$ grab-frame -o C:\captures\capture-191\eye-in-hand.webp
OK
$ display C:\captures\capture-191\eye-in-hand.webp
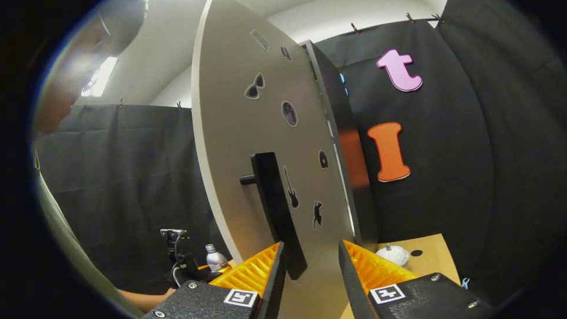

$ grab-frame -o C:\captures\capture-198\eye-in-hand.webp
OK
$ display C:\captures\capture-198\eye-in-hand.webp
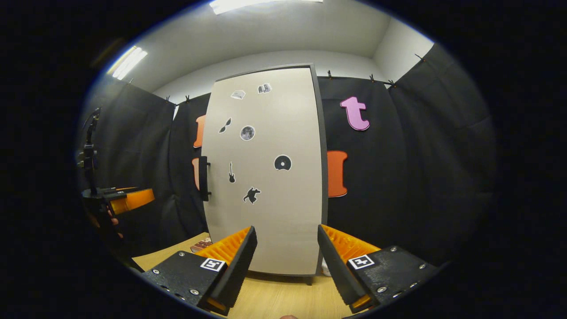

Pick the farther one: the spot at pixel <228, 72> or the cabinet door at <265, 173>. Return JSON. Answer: {"answer": "spot at pixel <228, 72>"}
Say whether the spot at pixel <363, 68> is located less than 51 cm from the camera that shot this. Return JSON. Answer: {"answer": false}
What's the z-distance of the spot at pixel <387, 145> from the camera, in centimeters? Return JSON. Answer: {"answer_cm": 69.4}
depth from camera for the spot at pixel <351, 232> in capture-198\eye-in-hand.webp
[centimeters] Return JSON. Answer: {"answer_cm": 69.1}
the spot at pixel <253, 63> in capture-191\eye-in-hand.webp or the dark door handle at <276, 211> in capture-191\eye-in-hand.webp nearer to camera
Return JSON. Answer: {"answer": "dark door handle at <276, 211> in capture-191\\eye-in-hand.webp"}
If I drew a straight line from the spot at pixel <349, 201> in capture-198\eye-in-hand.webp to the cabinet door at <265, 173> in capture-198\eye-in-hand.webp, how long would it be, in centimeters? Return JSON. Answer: {"answer_cm": 57.9}
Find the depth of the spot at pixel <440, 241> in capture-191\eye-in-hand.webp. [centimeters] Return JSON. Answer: {"answer_cm": 41.5}
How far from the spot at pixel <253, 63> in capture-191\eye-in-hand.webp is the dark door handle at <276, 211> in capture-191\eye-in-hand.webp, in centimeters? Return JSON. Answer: {"answer_cm": 18.8}
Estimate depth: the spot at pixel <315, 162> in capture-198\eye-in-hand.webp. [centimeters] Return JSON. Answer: {"answer_cm": 33.3}
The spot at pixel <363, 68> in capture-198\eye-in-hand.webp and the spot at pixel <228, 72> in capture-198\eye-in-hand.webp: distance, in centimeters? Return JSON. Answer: {"answer_cm": 157.5}
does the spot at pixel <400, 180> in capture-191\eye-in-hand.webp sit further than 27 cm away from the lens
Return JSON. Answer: {"answer": true}
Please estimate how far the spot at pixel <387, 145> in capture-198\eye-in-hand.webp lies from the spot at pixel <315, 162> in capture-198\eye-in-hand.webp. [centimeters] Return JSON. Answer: {"answer_cm": 67.4}
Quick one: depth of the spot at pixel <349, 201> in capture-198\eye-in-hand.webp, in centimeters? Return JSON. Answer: {"answer_cm": 70.6}
